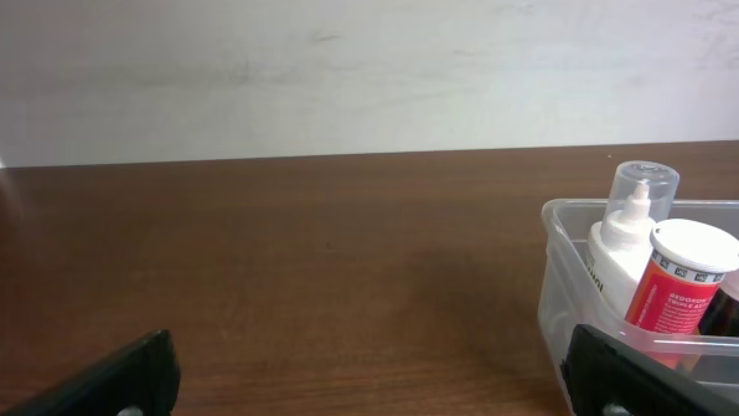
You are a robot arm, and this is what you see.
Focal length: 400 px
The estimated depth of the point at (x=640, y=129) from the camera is 61.7 centimetres.
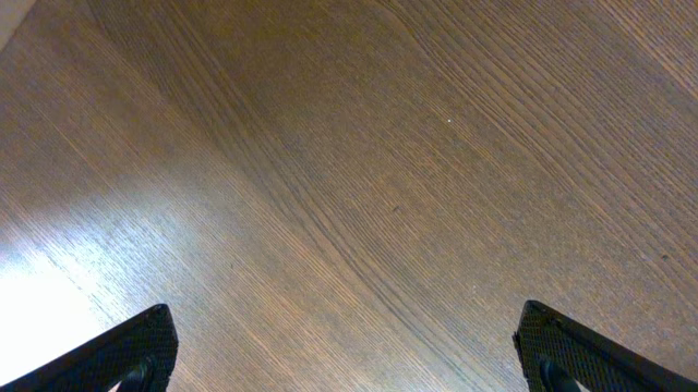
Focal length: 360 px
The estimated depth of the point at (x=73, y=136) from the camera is 32.6 centimetres.
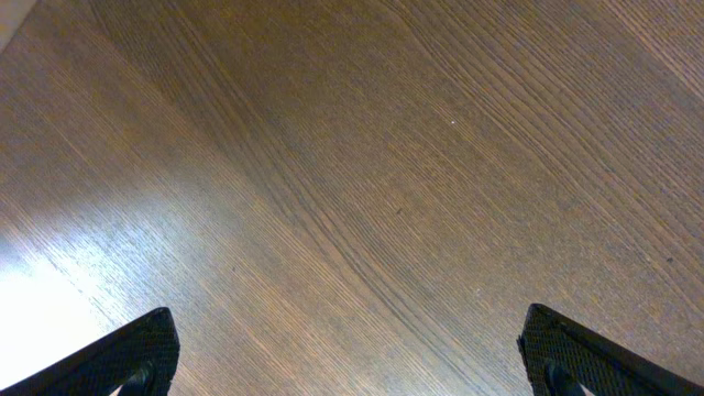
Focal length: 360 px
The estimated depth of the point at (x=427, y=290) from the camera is 29.0 centimetres.
